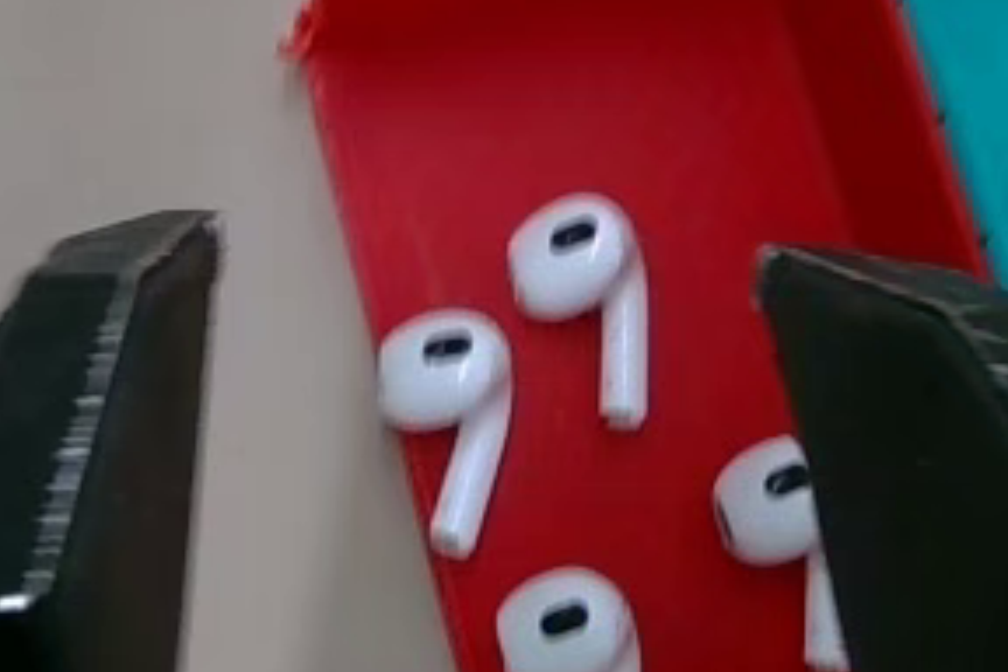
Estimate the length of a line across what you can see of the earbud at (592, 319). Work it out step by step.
Real span ≈ 3.2 cm
Edges: (553, 201), (628, 427)
Span in the image = √((628 - 553)² + (427 - 201)²) = 238 px
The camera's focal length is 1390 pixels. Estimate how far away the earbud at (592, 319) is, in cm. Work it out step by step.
Depth = focal length × real span / span in the image = 1390 × 3.2 / 238 = 18.7 cm
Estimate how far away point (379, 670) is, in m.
0.182
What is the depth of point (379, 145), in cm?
19.7
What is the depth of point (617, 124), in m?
0.198
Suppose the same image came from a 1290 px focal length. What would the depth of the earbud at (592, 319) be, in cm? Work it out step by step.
Depth = focal length × real span / span in the image = 1290 × 3.2 / 238 = 17.3 cm
